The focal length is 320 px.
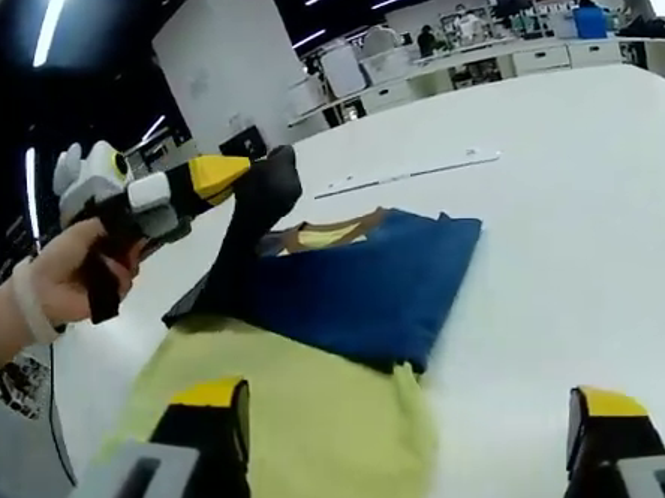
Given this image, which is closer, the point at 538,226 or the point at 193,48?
the point at 538,226

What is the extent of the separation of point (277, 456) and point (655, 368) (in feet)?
0.700

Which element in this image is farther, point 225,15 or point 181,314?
point 225,15

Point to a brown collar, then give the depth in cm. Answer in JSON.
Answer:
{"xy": [333, 232], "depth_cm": 36.1}

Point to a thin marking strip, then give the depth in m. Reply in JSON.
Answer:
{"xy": [411, 172], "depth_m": 0.412}

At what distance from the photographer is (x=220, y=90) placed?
2624mm

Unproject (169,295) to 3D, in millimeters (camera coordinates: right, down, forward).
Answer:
(-279, 77, 481)

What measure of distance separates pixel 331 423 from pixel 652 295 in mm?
204

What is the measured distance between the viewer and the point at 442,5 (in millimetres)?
4346

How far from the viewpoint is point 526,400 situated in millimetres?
118

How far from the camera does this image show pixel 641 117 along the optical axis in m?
0.248

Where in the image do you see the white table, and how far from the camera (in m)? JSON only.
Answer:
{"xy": [655, 232], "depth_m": 0.133}

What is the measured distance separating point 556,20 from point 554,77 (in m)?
2.091

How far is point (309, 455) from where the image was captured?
15.3 cm

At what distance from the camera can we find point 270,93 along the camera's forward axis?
2.761 meters

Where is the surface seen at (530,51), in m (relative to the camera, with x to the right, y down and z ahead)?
(1.203, -1.301, 1.439)

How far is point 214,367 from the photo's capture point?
26.3 centimetres

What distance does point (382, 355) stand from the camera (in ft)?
0.589

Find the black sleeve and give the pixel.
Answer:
[246, 244]

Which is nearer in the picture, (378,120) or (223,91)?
(378,120)

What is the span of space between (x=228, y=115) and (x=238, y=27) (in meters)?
0.917
